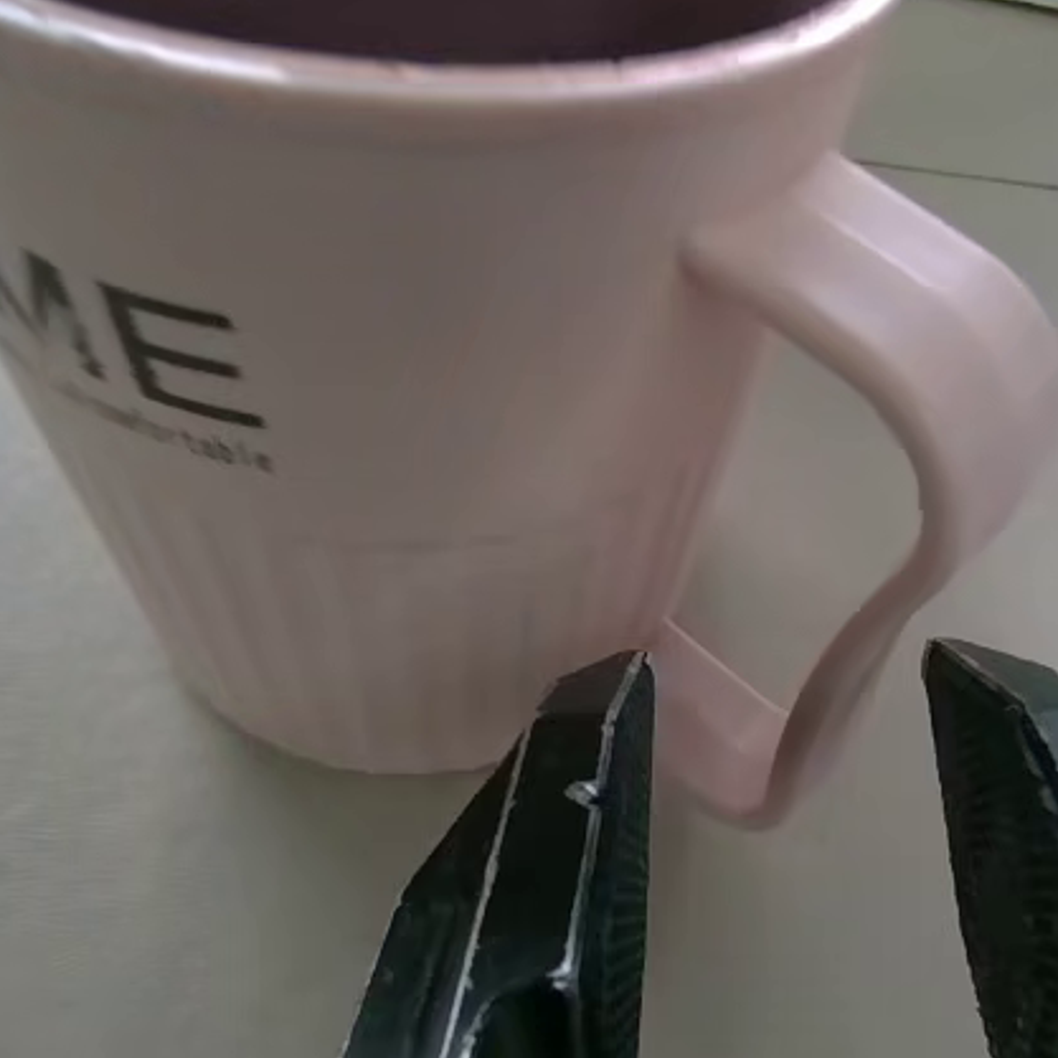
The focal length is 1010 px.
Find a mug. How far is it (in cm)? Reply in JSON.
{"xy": [379, 343], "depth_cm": 6.9}
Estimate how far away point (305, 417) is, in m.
0.07
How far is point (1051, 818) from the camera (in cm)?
6.7
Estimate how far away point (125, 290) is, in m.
0.07
